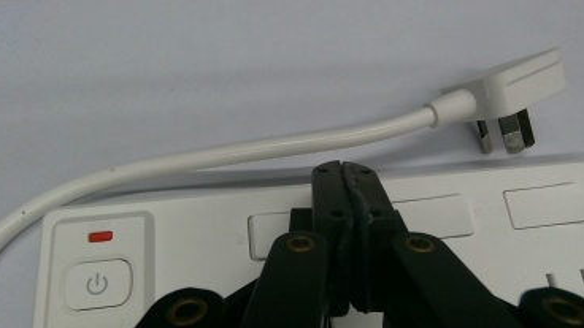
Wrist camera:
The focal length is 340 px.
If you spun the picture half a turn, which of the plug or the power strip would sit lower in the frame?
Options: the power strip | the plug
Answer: the plug
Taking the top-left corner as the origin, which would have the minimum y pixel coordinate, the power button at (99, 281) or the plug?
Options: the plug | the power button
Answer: the plug
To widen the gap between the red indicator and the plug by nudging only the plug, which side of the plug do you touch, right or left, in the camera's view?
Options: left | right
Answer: left
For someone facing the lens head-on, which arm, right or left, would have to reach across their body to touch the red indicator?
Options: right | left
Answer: left
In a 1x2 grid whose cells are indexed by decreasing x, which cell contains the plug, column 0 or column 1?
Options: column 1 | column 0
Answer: column 0
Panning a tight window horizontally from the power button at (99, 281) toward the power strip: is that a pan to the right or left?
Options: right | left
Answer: right
